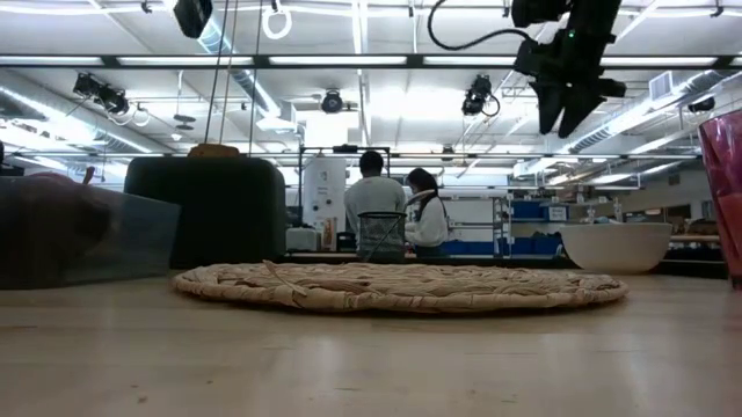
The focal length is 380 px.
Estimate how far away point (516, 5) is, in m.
0.539
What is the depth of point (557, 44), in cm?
53.1
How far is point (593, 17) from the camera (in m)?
0.488
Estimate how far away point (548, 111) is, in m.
0.525
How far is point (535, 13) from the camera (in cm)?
53.4
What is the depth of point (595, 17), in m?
0.486
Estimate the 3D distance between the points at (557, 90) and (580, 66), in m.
0.040
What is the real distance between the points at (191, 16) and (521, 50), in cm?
44.5
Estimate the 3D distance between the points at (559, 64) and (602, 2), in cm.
9.9
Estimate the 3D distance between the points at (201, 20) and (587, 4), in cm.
48.5
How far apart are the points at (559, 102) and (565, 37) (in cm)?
9.1
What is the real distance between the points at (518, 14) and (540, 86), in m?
0.119
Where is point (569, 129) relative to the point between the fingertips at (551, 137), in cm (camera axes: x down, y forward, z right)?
-1.1, -0.4, 2.5
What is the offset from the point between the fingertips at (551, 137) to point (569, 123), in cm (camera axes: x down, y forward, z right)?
-2.0, -0.2, 2.6
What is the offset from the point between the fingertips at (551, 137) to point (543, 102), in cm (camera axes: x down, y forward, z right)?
-4.5, -2.4, -2.3
